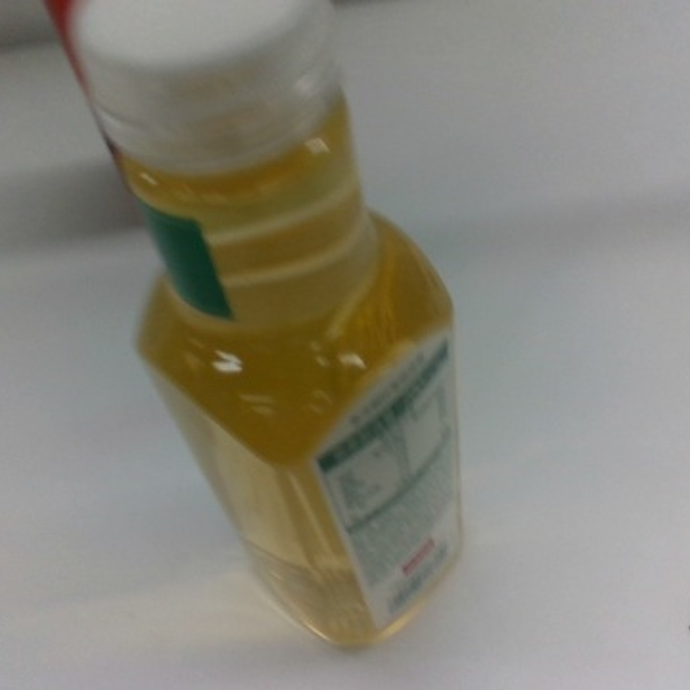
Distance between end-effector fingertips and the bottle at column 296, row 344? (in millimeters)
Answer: 51 mm
